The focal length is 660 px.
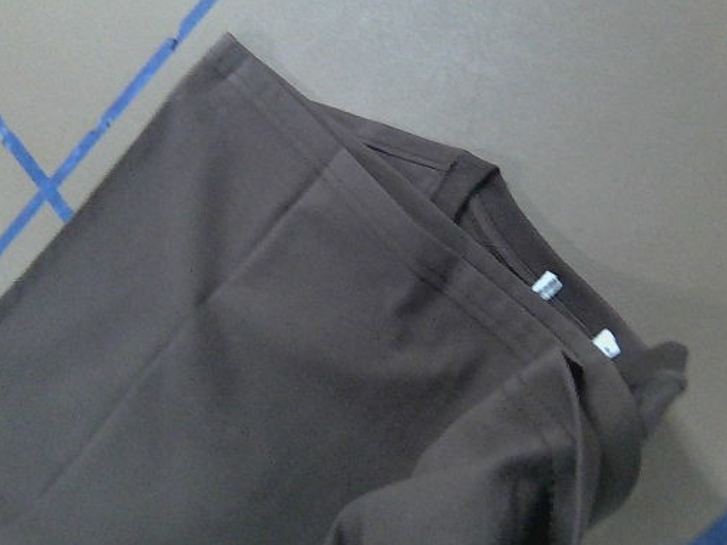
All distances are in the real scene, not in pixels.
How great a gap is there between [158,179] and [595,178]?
25.0 centimetres

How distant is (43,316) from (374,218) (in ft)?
0.714

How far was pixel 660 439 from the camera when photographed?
29.0 cm

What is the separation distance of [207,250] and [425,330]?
138 millimetres

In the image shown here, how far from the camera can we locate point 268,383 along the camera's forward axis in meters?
0.356

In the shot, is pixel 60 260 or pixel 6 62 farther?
pixel 6 62

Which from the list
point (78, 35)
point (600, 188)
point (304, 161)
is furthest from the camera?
point (78, 35)

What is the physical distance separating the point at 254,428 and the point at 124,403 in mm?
85

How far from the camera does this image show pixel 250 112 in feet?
1.274

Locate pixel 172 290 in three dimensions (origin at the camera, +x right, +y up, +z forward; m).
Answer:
(-0.110, -0.010, 0.387)

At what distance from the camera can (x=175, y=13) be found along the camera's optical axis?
0.422 meters

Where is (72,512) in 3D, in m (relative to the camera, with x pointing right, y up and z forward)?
(-0.168, -0.139, 0.386)

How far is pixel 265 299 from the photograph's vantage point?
0.366 m

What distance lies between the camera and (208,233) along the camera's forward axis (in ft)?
1.266

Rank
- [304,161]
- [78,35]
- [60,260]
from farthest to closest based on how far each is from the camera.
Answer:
[78,35] → [60,260] → [304,161]

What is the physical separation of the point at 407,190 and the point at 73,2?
0.279 meters

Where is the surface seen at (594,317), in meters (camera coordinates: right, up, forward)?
(0.108, -0.021, 0.306)

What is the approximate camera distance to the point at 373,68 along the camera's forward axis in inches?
14.48

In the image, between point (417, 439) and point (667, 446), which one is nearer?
point (667, 446)

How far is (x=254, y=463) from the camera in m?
0.352

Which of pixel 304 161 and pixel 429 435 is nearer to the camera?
pixel 429 435

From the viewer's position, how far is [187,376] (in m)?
0.373

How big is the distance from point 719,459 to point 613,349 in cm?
6.3
